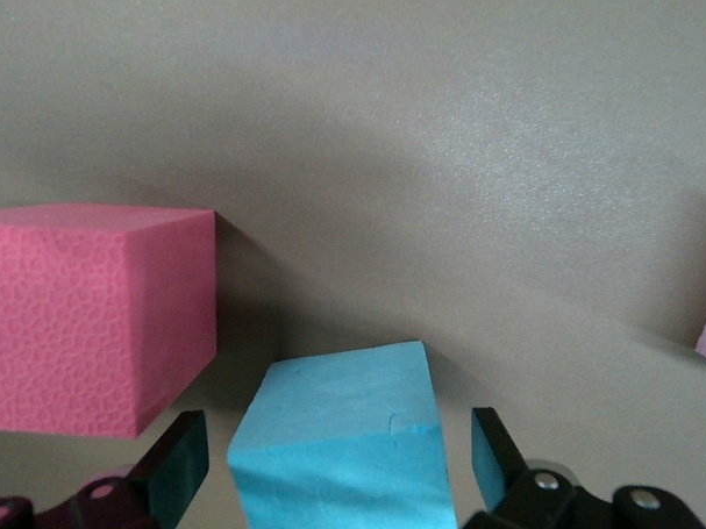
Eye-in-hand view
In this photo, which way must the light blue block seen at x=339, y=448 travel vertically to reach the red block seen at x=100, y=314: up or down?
up

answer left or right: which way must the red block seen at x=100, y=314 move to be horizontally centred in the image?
right

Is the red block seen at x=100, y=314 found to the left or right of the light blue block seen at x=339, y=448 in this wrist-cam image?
left

